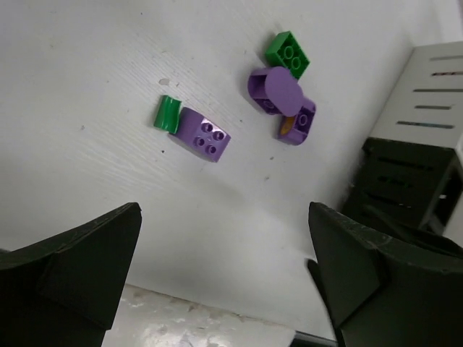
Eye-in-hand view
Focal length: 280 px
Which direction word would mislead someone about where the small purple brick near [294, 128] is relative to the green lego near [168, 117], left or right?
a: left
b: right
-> a
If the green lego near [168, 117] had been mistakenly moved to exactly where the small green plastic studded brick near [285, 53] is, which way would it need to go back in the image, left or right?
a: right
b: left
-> b
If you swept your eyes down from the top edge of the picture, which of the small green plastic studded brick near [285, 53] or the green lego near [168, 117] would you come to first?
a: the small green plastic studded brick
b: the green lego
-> a
